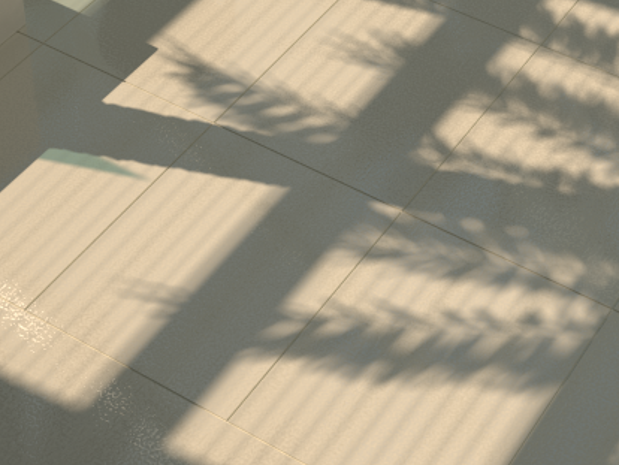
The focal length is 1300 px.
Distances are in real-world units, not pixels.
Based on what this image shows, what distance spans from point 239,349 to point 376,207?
83cm

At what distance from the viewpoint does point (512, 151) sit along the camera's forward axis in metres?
5.04

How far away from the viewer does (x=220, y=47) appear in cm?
537

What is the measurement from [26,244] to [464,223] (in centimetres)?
156

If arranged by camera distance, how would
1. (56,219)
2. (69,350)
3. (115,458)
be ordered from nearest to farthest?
1. (115,458)
2. (69,350)
3. (56,219)

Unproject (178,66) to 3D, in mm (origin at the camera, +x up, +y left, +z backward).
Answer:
(641, 518, -5276)

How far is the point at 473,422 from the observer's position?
13.6 ft

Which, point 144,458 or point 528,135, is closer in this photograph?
point 144,458

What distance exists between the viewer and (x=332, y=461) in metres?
4.00

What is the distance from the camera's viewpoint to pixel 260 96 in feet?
17.0

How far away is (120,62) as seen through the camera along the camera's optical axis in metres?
5.27

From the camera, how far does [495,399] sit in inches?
166

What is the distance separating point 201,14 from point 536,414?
7.54 feet

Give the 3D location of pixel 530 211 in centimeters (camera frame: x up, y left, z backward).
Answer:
(7, -79, -482)

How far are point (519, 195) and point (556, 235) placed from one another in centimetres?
23

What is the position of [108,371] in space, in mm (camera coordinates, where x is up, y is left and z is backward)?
(-449, 653, -4196)

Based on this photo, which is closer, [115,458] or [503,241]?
[115,458]

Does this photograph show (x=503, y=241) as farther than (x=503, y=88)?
No

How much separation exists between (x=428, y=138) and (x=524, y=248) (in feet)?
2.08

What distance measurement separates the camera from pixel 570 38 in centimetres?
553

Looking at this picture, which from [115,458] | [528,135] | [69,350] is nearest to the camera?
[115,458]

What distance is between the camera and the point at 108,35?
5.39 metres

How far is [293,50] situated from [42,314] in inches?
65.1
